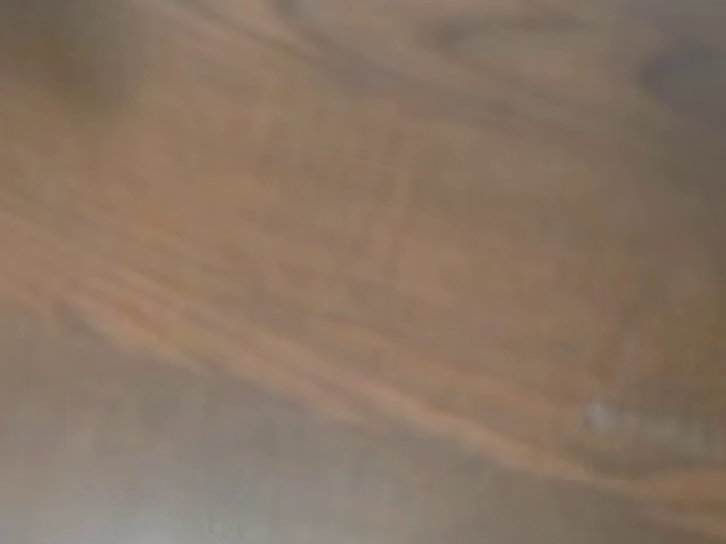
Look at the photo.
[request] Which is the closer of the two, the point at 473,22 or the point at 617,468?
[reply] the point at 617,468
[request] Can you tell how far the point at 428,356 is from the camera?
[reply] 49.2 cm
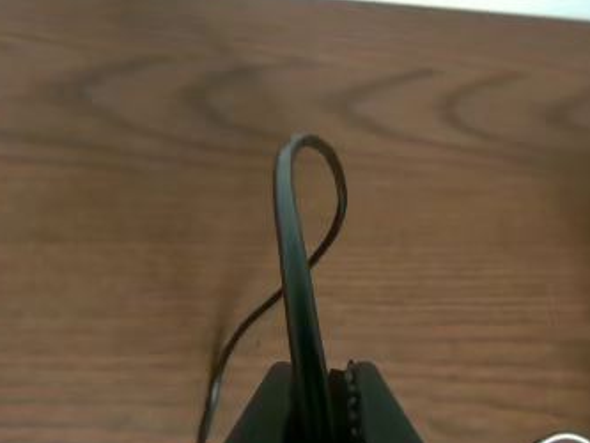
[request] Which is the closer of the two, the point at 6,413 or the point at 52,140?
[reply] the point at 6,413
[request] Can you tell how far the point at 192,282 is from the camera?
[reply] 38.4 cm
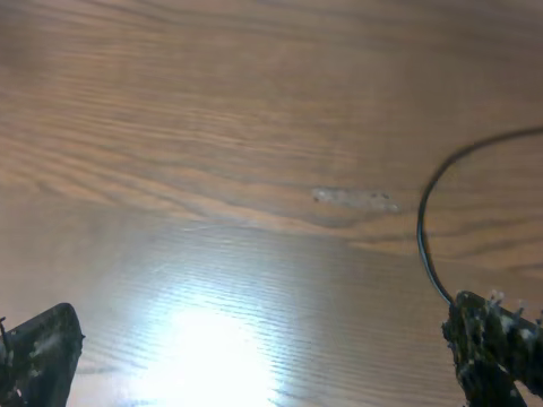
[request] Can you tell how far the point at 385,187 is from the camera?
[reply] 35.8 cm
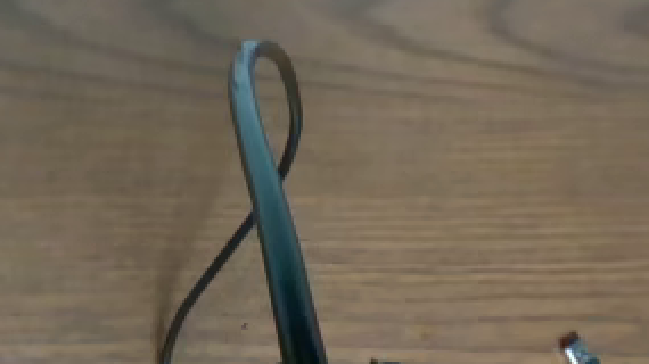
[request] Can you tell how far the point at 194,276 is from the camera?
[reply] 37.0 cm
